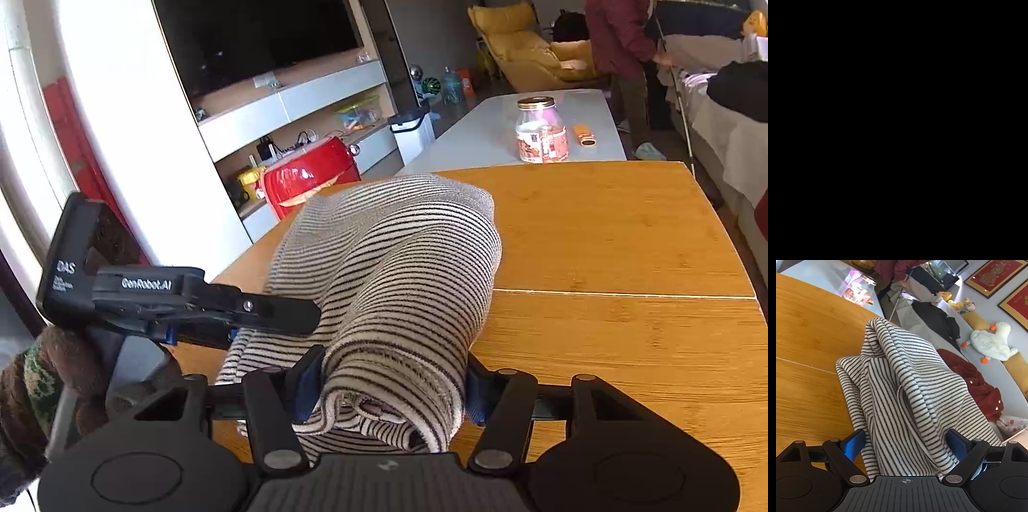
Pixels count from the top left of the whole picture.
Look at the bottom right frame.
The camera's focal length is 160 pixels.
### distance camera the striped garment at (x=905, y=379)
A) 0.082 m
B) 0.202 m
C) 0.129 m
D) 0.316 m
C) 0.129 m

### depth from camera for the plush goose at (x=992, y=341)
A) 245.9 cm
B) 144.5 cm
B) 144.5 cm

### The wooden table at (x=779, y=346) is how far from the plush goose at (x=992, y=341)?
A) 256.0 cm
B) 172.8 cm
B) 172.8 cm

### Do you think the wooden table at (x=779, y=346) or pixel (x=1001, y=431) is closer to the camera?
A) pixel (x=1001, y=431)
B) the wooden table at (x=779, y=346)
B) the wooden table at (x=779, y=346)

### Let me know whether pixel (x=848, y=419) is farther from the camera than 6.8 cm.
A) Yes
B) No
A) Yes

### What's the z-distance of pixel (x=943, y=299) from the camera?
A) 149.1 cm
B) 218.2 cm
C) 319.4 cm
B) 218.2 cm

